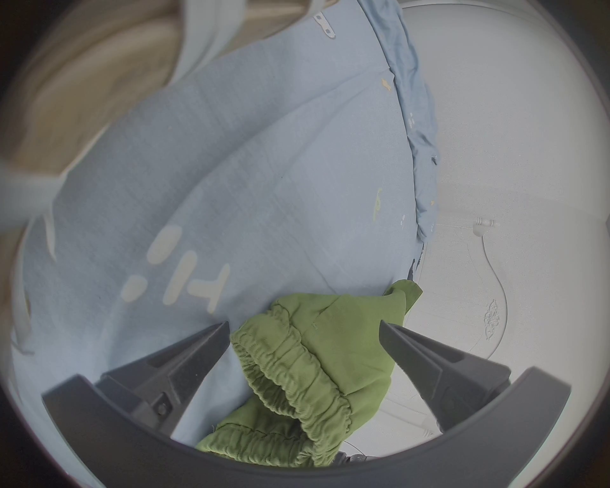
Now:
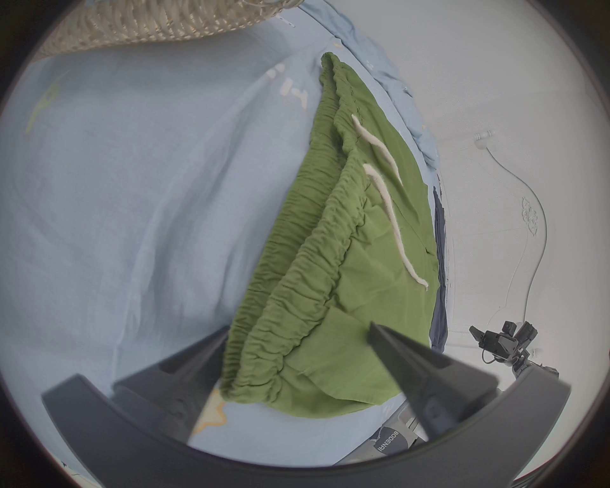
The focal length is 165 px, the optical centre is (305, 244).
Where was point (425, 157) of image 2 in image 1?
[419, 231]
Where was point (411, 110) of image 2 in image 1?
[428, 183]
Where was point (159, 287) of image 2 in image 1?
moved
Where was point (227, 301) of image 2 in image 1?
moved
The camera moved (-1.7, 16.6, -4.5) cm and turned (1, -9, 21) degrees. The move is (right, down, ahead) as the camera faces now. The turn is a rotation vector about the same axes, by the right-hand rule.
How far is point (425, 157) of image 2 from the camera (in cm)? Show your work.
Match in image 1: (419, 231)
Lens distortion: too large to triangulate
Depth ≈ 63.1 cm
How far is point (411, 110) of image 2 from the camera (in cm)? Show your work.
Match in image 1: (428, 183)
Lens distortion: too large to triangulate
Depth ≈ 47.5 cm
